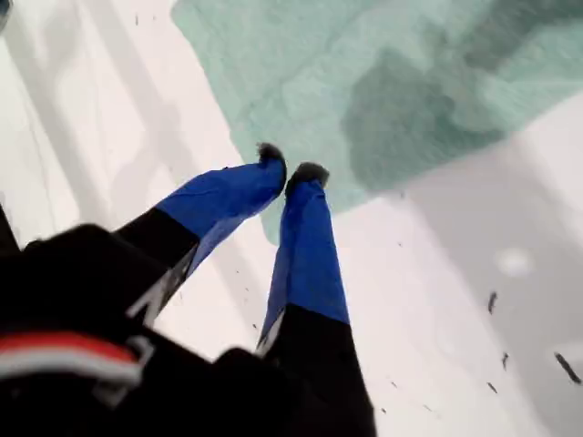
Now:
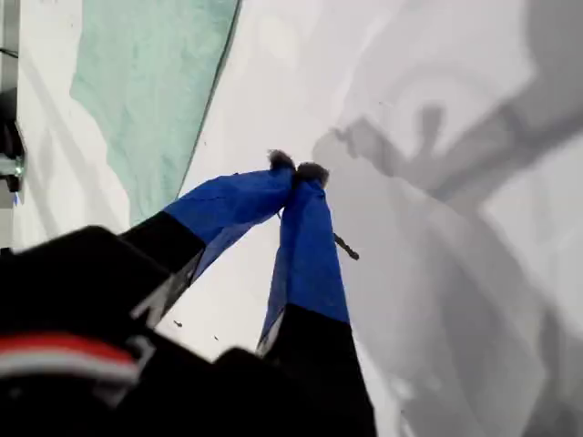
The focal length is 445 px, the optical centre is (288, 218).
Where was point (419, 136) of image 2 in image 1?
out of view
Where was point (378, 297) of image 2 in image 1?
[574, 388]
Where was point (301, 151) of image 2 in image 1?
[542, 248]
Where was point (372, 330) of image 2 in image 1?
[553, 405]
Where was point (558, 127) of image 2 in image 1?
out of view
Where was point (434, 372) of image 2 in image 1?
out of view
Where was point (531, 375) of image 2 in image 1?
out of view
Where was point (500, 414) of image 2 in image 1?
out of view
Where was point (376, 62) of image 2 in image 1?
out of view
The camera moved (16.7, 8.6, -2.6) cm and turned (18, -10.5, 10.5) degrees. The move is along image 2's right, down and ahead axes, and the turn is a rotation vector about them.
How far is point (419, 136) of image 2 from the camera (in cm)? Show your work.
Same point in image 1: out of view, so can't triangulate
Estimated depth ≈ 17.1 cm
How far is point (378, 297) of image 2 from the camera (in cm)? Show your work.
Same point in image 1: (574, 388)
Lens distortion: small
Corrected for the turn = (574, 388) rotated by (-18, 10.5, -10.5) degrees = (839, 537)
Disparity in x = 839 − 378 = 461 px
Pixels from centre = 839 − 288 = 551 px
Depth = (focal length × move right − pixels from centre × move ahead) ÷ disparity = (445 × 16.7 − 551 × (-2.6)) ÷ 461 = (7431.5 − (-1432.6)) ÷ 461 = 8864.1 ÷ 461 = 19.2 cm
